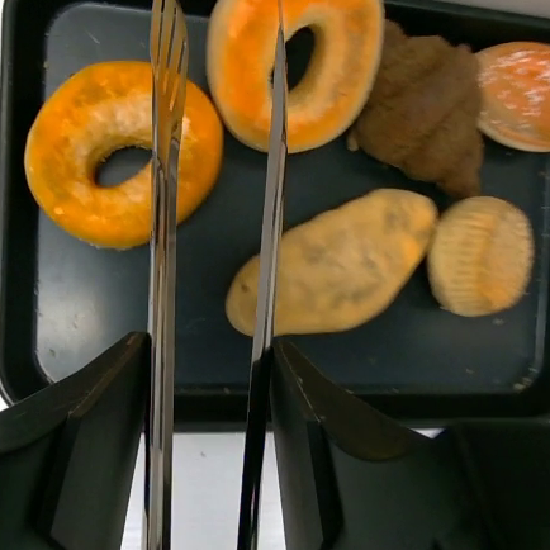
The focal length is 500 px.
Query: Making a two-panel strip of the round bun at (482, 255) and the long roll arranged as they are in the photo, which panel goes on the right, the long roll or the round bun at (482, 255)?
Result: The round bun
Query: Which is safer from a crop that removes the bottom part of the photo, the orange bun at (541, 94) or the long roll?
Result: The orange bun
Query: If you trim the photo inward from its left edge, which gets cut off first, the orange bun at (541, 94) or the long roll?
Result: The long roll
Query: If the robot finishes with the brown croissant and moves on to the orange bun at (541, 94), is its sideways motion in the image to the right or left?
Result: Right
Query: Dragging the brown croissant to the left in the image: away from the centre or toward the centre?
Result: Toward the centre
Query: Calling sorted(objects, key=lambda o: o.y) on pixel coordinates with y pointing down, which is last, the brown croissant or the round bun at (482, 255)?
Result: The round bun
